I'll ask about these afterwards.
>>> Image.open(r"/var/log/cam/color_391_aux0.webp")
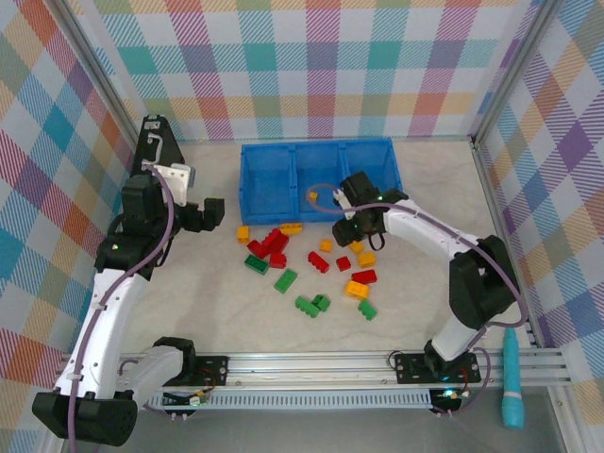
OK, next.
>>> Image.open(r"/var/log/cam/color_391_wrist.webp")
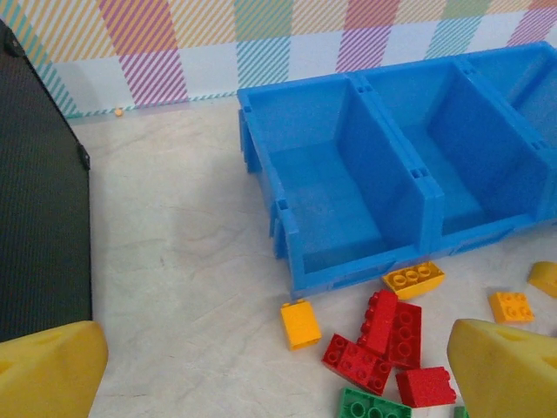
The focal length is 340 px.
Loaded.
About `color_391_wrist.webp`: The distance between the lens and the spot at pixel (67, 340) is 78 mm.
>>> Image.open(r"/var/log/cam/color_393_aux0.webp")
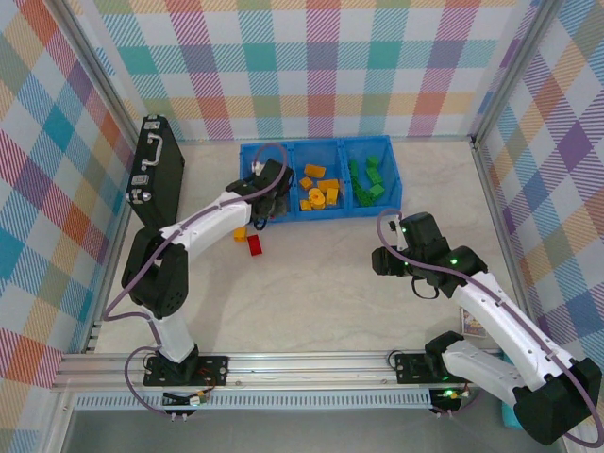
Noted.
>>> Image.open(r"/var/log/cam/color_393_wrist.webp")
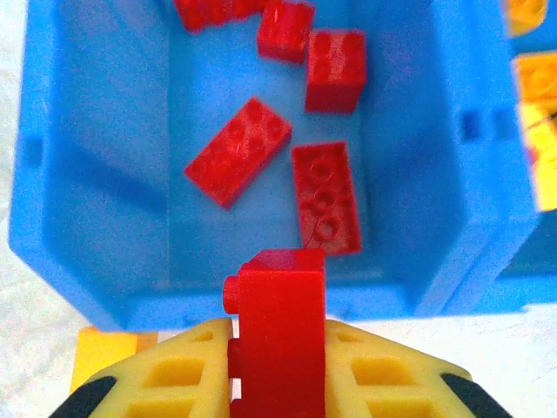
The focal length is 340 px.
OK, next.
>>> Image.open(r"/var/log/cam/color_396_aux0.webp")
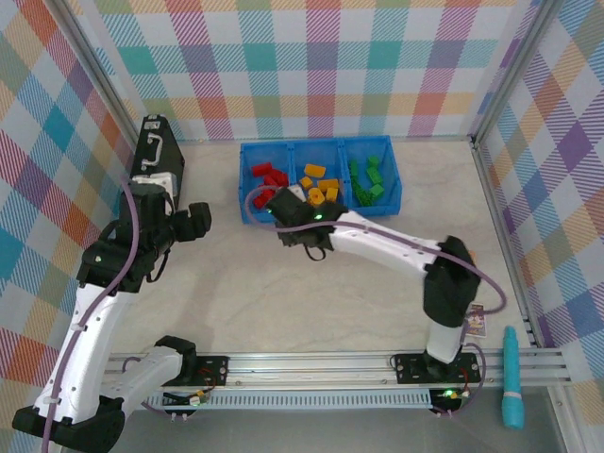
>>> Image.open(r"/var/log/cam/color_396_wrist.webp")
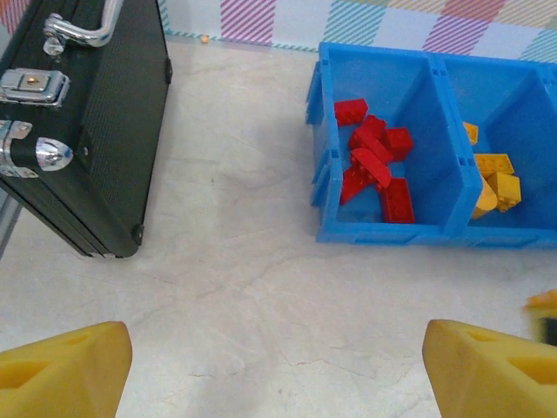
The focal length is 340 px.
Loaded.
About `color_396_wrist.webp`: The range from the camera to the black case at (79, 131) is 227 mm.
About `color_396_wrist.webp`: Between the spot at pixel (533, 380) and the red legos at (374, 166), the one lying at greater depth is the red legos at (374, 166).
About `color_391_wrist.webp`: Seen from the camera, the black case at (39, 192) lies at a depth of 295 mm.
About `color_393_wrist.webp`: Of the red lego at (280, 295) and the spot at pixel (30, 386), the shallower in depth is the red lego at (280, 295).
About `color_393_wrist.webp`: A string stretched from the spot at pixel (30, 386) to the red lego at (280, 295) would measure 217 mm.
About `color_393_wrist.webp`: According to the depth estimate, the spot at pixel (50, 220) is 110 mm from the camera.
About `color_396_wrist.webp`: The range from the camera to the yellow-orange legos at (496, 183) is 460 mm.
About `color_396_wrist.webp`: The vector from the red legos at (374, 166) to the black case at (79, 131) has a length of 319 mm.
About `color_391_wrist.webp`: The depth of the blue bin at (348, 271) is 349 mm.
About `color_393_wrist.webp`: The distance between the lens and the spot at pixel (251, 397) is 74 mm.
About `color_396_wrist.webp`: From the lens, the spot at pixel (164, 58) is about 472 mm away.
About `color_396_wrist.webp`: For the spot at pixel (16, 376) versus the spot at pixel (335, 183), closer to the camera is the spot at pixel (16, 376).
